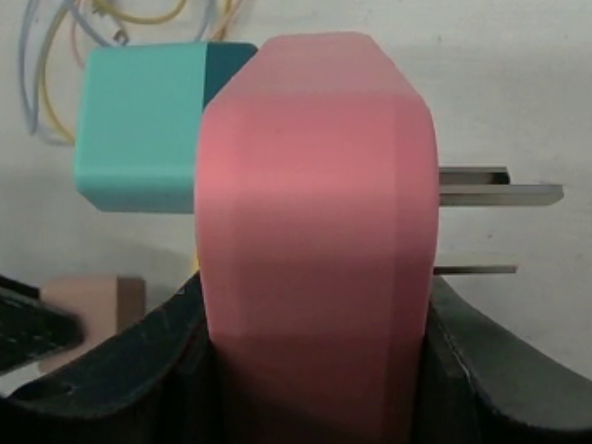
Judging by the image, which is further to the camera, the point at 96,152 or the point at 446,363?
the point at 96,152

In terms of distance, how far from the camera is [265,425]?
4.14 inches

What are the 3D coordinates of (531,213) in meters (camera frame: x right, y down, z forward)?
(0.092, -0.003, 0.263)

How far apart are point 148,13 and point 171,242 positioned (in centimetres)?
13.7

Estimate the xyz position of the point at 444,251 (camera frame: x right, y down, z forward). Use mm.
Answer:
(61, 12, 281)

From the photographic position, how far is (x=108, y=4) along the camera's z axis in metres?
0.41

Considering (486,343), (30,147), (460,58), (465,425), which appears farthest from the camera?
(30,147)

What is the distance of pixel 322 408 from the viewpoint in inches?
4.01

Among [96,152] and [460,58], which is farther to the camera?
[460,58]

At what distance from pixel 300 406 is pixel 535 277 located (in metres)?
0.18

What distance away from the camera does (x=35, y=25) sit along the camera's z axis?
448 millimetres

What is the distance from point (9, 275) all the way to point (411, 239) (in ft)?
1.28

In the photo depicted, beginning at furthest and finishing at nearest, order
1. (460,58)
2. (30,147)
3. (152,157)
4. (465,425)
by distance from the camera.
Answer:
(30,147) > (460,58) > (152,157) > (465,425)

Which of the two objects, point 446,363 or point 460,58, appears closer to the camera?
point 446,363

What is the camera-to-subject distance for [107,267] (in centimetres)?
38.2

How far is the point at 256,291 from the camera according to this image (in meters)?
0.09

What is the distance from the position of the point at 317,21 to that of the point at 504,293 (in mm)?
157

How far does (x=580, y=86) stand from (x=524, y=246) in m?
0.07

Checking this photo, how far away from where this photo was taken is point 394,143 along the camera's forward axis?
8.3 cm

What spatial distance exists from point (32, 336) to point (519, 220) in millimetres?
203

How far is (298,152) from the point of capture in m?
0.08

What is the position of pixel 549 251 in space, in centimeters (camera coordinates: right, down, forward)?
(9.7, 1.1, 25.8)

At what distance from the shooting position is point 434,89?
292mm
